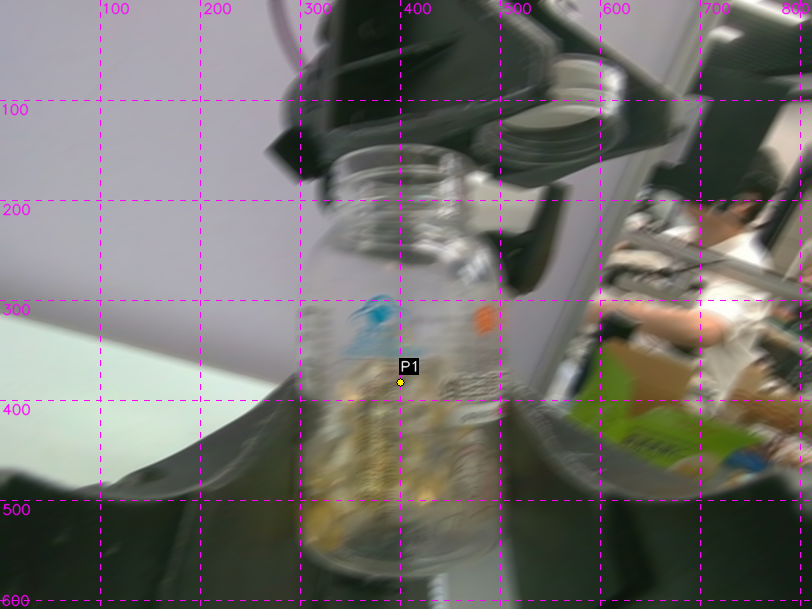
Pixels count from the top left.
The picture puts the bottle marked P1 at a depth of 10 cm.
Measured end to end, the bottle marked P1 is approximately 9 cm.
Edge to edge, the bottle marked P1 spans 5 cm.
